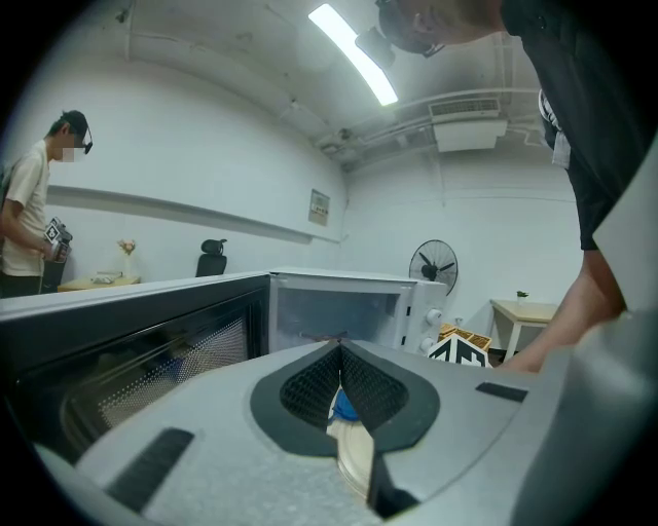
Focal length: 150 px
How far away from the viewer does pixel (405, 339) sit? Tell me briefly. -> About 355 mm from the camera.
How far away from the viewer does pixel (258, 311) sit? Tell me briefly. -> About 239 mm from the camera.
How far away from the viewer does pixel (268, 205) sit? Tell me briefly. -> About 1847 mm from the camera.
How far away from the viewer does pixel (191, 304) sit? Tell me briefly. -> About 99 mm from the camera.
